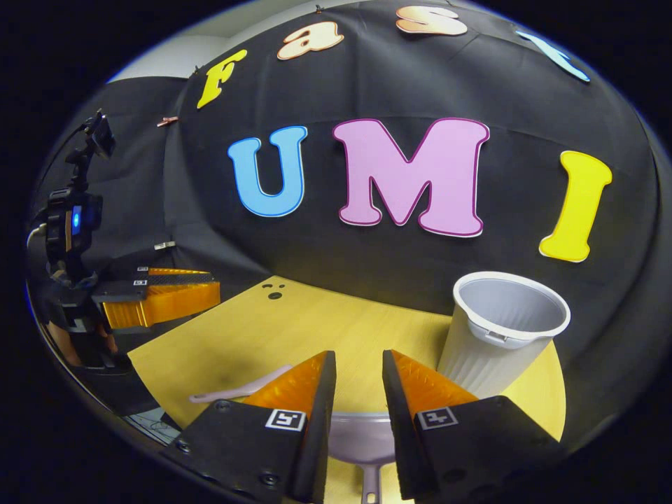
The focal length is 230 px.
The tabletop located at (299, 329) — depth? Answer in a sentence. The tabletop located at (299, 329) is at a depth of 0.53 m.
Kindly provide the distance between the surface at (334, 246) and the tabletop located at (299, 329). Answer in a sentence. The distance from the surface at (334, 246) to the tabletop located at (299, 329) is 0.27 m.
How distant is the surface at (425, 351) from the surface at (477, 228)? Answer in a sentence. Between the surface at (477, 228) and the surface at (425, 351), the distance is 0.33 m.
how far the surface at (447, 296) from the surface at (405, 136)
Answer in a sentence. The distance from the surface at (447, 296) to the surface at (405, 136) is 0.45 m.
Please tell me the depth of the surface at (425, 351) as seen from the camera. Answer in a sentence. The surface at (425, 351) has a depth from the camera of 0.43 m.
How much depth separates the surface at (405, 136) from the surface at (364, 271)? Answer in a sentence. Measured from the camera, the surface at (364, 271) sits behind the surface at (405, 136) by 0.22 m.
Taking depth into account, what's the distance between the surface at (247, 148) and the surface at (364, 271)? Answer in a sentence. The 3D distance between the surface at (247, 148) and the surface at (364, 271) comes to 0.53 m.
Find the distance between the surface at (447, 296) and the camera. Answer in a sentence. The distance from the camera to the surface at (447, 296) is 0.53 m.
